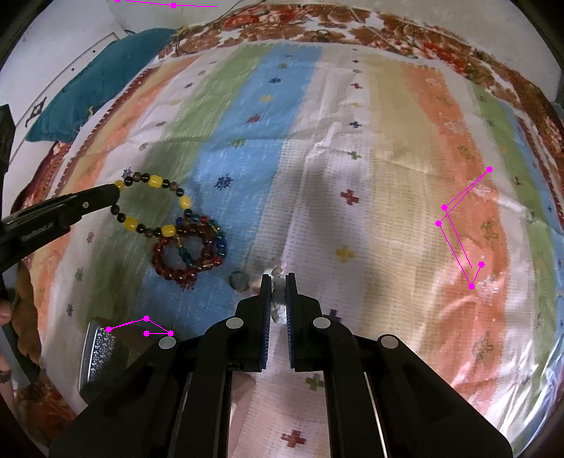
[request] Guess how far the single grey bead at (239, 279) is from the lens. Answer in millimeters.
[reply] 191mm.
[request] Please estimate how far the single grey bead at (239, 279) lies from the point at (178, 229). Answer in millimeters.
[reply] 89mm.
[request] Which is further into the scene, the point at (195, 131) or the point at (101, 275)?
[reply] The point at (195, 131).
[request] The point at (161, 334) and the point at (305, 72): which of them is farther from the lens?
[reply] The point at (305, 72).
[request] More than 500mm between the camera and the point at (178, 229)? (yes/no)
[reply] No.
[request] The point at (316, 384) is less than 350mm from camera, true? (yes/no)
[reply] Yes.
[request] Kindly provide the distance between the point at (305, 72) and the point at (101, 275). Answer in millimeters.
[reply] 457mm.
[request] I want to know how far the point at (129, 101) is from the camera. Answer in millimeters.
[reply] 404mm.
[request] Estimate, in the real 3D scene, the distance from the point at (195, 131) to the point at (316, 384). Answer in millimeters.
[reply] 351mm.
